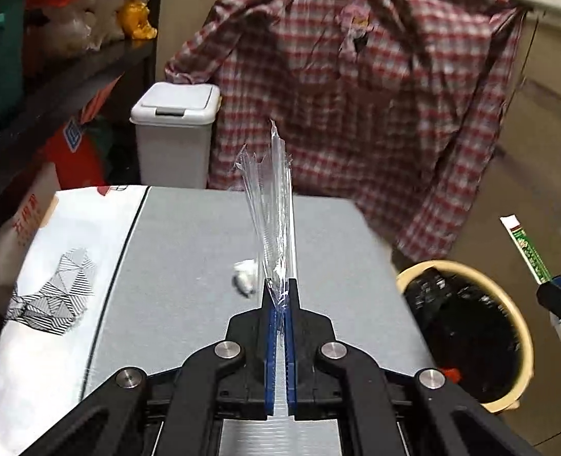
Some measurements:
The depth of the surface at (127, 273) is 0.337 m.
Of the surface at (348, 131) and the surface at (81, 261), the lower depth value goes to the surface at (81, 261).
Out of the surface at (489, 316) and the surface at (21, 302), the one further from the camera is the surface at (489, 316).
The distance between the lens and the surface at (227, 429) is 0.235 m.
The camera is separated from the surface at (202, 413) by 0.058 m.
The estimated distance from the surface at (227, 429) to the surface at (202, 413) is 0.227 m.
